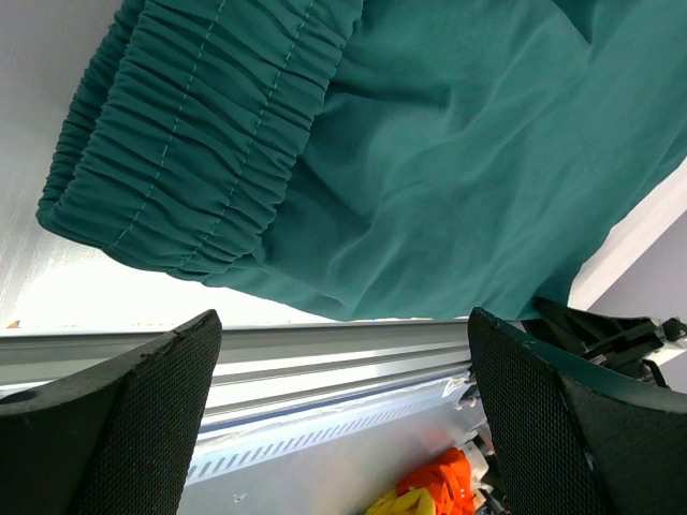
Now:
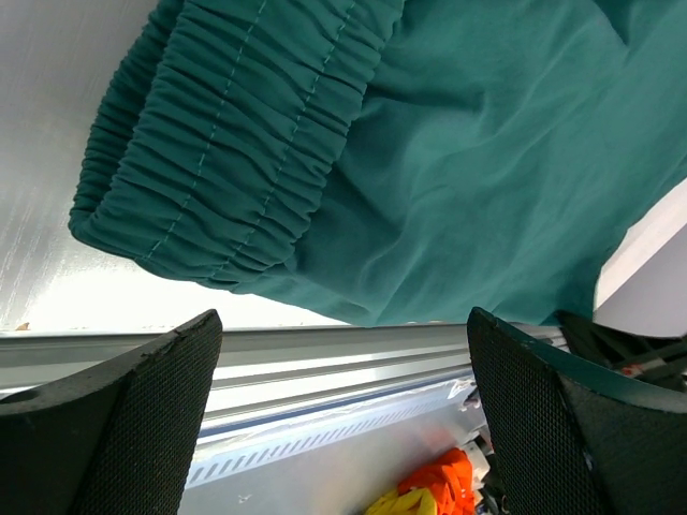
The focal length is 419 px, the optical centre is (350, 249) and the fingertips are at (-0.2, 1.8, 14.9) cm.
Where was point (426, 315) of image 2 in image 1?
[405, 311]
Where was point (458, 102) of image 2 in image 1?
[424, 99]
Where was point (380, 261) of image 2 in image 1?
[351, 254]
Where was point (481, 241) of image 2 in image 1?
[459, 238]
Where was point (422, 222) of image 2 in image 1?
[398, 218]
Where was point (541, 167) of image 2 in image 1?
[518, 164]
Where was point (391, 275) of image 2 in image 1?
[363, 268]
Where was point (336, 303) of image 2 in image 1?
[311, 296]
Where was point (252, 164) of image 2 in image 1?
[215, 156]
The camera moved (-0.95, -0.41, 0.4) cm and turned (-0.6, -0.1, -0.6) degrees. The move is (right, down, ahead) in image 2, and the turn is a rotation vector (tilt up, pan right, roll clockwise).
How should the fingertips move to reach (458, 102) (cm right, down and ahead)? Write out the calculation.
In image 1: (424, 99)
Lens distortion: small
Corrected for the turn = (424, 99) rotated by (0.6, 0.1, 0.6) degrees = (427, 95)
Disparity in x = 427 − 458 = -31 px
Pixels from centre = 427 − 350 = 77 px
Depth = (focal length × move right − pixels from centre × move ahead) ÷ disparity = (419 × (-0.95) − 77 × 0.4) ÷ (-31) = (-398.05 − 30.8) ÷ (-31) = -428.85 ÷ (-31) = 13.8 cm
Right of the camera = (x − centre x) × depth ÷ focal length = (458 − 350) × 13.8 ÷ 419 = 3.6 cm
Down from the camera = (y − centre y) × depth ÷ focal length = (102 − 249) × 13.8 ÷ 419 = -4.8 cm
Offset = (right, down, depth) − fingertips = (3.6, -4.8, 13.8) − (-0.2, 1.8, 14.9) = (3.8, -6.6, -1.1) cm
Between the fingers? no
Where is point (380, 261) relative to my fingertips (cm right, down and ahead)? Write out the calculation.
In image 1: (351, 254)
Lens distortion: small
Corrected for the turn = (351, 254) rotated by (0.6, 0.1, 0.6) degrees = (352, 250)
Disparity in x = 352 − 380 = -28 px
Pixels from centre = 352 − 350 = 2 px
Depth = (focal length × move right − pixels from centre × move ahead) ÷ disparity = (419 × (-0.95) − 2 × 0.4) ÷ (-28) = (-398.05 − 0.8) ÷ (-28) = -398.85 ÷ (-28) = 14.2 cm
Right of the camera = (x − centre x) × depth ÷ focal length = (380 − 350) × 14.2 ÷ 419 = 1.0 cm
Down from the camera = (y − centre y) × depth ÷ focal length = (261 − 249) × 14.2 ÷ 419 = 0.4 cm
Offset = (right, down, depth) − fingertips = (1.0, 0.4, 14.2) − (-0.2, 1.8, 14.9) = (1.2, -1.4, -0.7) cm
Between the fingers? maybe
